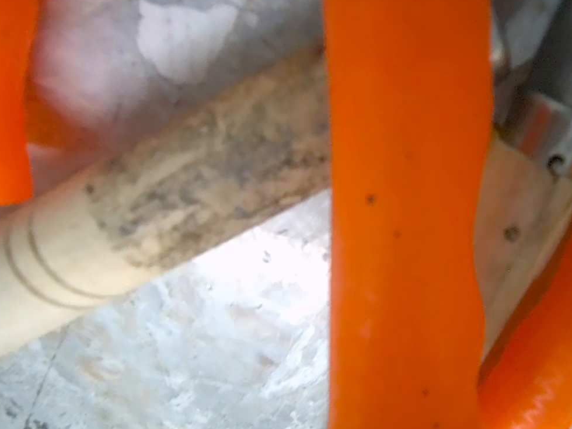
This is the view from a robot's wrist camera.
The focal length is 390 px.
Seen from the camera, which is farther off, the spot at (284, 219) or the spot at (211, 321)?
the spot at (211, 321)
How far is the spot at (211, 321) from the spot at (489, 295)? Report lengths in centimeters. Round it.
approximately 8 cm
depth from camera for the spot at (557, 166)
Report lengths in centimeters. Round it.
approximately 5 cm
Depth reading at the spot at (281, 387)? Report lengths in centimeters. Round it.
approximately 12 cm
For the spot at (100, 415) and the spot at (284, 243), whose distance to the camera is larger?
the spot at (100, 415)
